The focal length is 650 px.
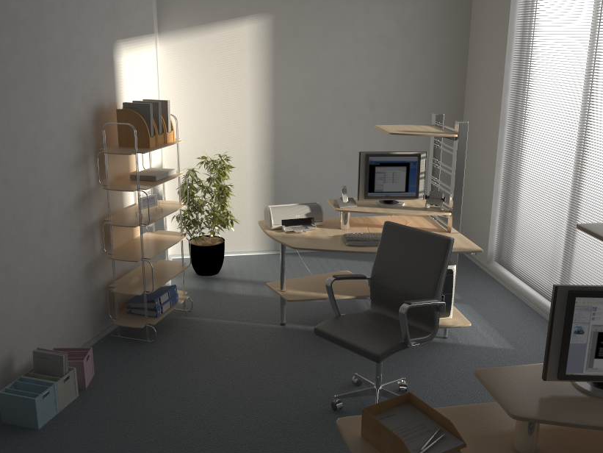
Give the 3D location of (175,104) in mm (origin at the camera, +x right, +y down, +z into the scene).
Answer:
(-1178, -1134, 6093)

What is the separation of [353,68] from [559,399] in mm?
4497

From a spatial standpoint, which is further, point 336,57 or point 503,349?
point 336,57

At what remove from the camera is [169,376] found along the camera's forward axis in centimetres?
427

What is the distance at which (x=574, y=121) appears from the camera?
16.4 feet

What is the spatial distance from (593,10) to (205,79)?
10.9 ft

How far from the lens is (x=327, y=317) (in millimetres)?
5165

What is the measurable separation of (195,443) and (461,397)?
1644mm

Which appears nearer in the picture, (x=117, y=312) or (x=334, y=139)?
(x=117, y=312)

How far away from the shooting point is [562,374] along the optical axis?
2.37 metres

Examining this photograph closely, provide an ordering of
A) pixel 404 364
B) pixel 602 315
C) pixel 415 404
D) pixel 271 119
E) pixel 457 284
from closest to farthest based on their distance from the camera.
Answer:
pixel 602 315 < pixel 415 404 < pixel 404 364 < pixel 457 284 < pixel 271 119

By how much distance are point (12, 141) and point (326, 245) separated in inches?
82.3

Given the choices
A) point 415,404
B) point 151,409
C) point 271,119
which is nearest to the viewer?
point 415,404

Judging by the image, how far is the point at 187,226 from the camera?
19.2ft

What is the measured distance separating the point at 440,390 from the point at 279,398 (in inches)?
40.1

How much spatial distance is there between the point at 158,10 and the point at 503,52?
3.10 meters

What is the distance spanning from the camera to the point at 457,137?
4.69m

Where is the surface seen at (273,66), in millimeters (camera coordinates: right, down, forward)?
(-263, -1510, 6148)

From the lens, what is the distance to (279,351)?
181 inches

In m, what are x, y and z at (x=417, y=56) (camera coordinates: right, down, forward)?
(1.14, -1.66, 6.35)

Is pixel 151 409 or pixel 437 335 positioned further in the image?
pixel 437 335

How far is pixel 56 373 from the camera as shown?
3.91m

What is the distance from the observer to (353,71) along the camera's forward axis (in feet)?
20.6
